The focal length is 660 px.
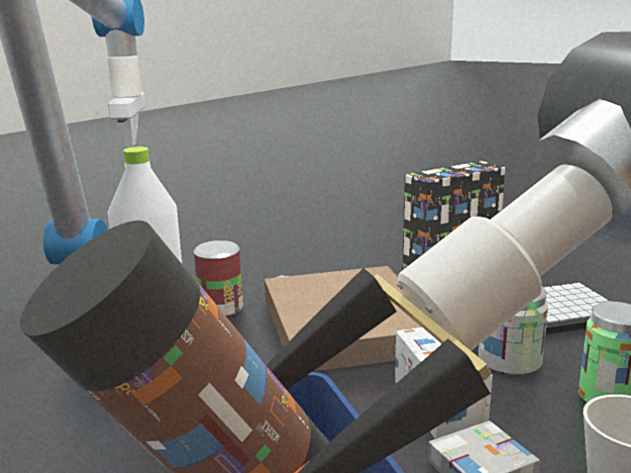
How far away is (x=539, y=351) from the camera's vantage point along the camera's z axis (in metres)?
0.889

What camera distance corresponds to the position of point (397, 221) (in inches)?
60.34

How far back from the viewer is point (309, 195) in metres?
1.755

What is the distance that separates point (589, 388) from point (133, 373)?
0.677m

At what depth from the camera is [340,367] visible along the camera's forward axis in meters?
0.918

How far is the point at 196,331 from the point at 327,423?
0.484 m

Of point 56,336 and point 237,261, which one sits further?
point 237,261

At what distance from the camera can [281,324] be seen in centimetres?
96.6

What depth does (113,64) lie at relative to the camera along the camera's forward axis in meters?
1.224

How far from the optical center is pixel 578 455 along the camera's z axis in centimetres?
73.7

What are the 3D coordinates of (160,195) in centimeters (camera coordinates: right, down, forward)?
(-19.7, -5.2, 83.7)

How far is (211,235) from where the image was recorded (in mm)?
1467

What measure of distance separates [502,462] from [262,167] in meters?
1.495

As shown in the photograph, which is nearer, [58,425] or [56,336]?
[56,336]

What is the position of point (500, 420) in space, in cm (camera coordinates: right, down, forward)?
(22.2, 22.0, 80.1)

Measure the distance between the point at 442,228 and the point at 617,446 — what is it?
0.504m

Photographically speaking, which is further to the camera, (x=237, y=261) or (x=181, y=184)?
(x=181, y=184)
